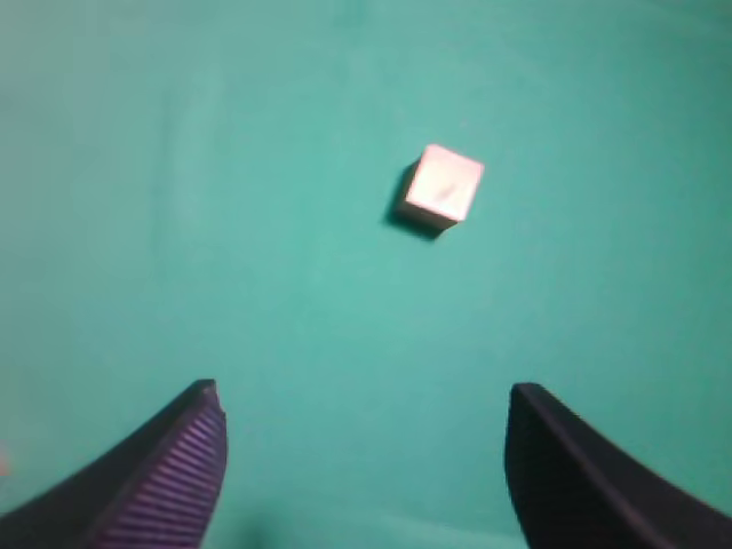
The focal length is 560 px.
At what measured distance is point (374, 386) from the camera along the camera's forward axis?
287 millimetres

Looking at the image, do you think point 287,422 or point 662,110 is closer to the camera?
point 287,422

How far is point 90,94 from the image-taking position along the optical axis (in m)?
0.287

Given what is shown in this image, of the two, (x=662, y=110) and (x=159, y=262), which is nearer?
(x=159, y=262)

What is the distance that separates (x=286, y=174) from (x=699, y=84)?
0.832 feet

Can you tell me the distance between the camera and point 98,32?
11.52 inches

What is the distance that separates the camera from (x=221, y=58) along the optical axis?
0.985 feet

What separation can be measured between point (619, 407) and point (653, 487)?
25.3 cm

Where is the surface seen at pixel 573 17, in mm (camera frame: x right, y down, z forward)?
(121, -140, 335)

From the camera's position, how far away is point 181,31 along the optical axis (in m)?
0.299

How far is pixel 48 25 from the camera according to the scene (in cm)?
28.9

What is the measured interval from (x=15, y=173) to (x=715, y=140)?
38.4 cm

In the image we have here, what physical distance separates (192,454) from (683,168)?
332 mm

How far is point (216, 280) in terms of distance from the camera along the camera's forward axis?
0.284 meters

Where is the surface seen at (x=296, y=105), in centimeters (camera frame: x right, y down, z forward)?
(-3.9, -8.0, 30.3)

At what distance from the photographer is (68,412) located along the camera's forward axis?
0.266 metres

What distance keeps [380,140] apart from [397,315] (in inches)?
3.78

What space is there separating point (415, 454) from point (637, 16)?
0.286 m

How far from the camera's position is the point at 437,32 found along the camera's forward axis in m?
0.322

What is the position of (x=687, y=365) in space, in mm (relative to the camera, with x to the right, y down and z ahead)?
(178, 62, 315)
